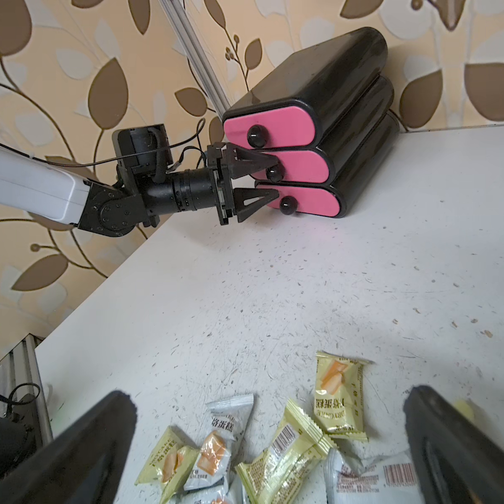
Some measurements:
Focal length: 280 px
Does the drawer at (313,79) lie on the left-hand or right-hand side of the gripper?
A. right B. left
A
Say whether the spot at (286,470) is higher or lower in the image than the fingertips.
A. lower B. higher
A
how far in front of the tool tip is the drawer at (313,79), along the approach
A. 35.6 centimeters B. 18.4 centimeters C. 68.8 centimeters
A
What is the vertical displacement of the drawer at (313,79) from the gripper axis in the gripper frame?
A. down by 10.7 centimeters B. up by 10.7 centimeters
B
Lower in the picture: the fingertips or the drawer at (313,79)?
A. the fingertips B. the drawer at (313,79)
A
